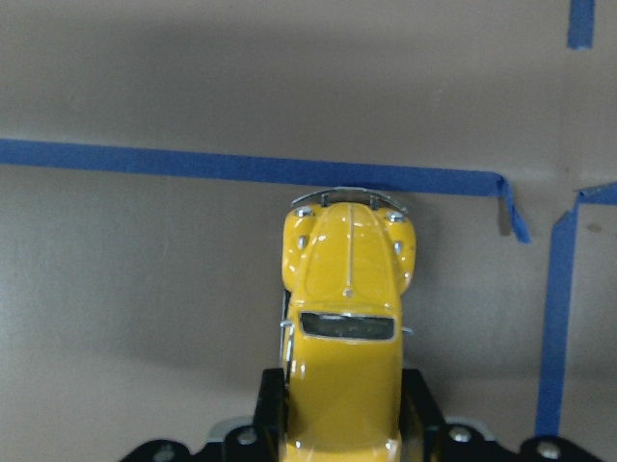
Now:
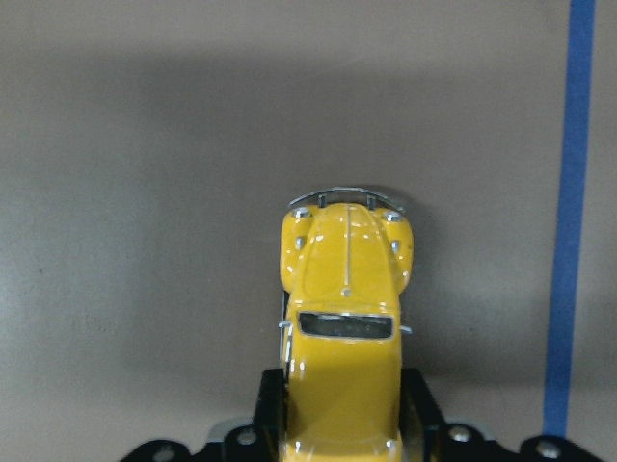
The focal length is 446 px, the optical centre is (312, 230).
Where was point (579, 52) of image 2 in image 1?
[559, 283]
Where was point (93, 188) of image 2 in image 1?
[82, 405]
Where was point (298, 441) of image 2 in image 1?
moved
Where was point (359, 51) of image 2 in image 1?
hidden
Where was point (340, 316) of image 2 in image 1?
moved
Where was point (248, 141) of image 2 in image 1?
[234, 363]
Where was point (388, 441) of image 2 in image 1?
moved
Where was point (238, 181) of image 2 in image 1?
[224, 401]
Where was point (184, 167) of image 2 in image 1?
[171, 387]
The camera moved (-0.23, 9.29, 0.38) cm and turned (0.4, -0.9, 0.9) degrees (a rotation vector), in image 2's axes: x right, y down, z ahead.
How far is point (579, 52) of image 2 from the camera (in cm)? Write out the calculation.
Same point in image 1: (559, 283)
Lens distortion: small
Without the rotation = (559, 283) rotated by (-0.4, 0.9, -0.9) degrees = (569, 283)
Disparity in y = 283 − 52 = 231 px
Pixels from centre = 283 − 230 = 53 px
Depth = (focal length × move down − pixels from centre × move ahead) / disparity = (446 × 9.29 − 53 × 0.38) / 231 = (4143.34 − 20.14) / 231 = 4123.2 / 231 = 17.8 cm
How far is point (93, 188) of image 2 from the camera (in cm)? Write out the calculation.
Same point in image 1: (82, 405)
Lens distortion: small
Without the rotation = (82, 405) rotated by (-0.4, 0.9, -0.9) degrees = (93, 411)
Disparity in y = 411 − 188 = 223 px
Pixels from centre = 411 − 230 = 181 px
Depth = (focal length × move down − pixels from centre × move ahead) / disparity = (446 × 9.29 − 181 × 0.38) / 223 = (4143.34 − 68.78) / 223 = 4074.56 / 223 = 18.3 cm
